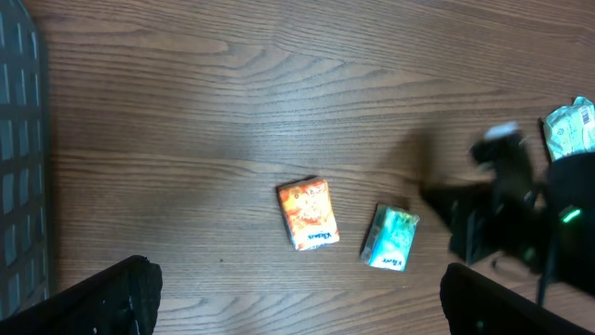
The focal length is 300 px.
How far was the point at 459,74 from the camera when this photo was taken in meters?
0.385

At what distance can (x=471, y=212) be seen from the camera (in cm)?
28.4

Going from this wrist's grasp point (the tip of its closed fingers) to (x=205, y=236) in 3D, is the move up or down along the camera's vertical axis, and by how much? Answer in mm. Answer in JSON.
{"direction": "down", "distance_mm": 42}

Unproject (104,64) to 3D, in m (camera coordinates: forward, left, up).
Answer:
(0.286, 0.186, 0.099)

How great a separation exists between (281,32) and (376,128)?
156mm

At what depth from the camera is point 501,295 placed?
0.232 ft

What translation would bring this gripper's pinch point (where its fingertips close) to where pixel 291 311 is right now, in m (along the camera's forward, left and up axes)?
(0.281, 0.009, -0.145)

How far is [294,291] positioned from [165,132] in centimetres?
23.9

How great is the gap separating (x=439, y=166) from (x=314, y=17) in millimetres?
243

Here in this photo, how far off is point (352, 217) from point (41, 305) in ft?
1.112

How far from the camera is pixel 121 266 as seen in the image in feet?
0.274

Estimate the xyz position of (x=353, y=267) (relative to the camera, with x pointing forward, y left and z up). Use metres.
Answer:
(0.389, -0.070, -0.128)

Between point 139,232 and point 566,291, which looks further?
point 566,291

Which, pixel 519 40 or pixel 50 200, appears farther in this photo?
pixel 519 40

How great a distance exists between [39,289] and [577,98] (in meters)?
0.684

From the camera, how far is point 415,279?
1.366 feet

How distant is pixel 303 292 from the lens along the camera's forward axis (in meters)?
0.377

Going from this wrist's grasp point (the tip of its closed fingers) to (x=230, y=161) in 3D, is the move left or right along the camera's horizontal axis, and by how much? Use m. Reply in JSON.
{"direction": "left", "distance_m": 0.074}

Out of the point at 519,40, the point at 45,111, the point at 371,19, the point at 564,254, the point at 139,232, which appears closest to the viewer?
the point at 564,254

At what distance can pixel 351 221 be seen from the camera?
1.239 feet

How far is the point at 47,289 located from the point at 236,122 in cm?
23.9

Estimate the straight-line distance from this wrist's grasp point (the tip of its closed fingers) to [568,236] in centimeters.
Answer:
23.0

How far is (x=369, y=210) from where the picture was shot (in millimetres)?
382

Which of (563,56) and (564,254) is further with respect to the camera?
(563,56)

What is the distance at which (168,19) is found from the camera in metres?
0.294

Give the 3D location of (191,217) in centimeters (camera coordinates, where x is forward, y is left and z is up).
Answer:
(32.8, 11.8, -5.3)

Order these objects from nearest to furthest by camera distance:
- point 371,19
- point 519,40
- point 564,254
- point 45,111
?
point 564,254
point 45,111
point 371,19
point 519,40
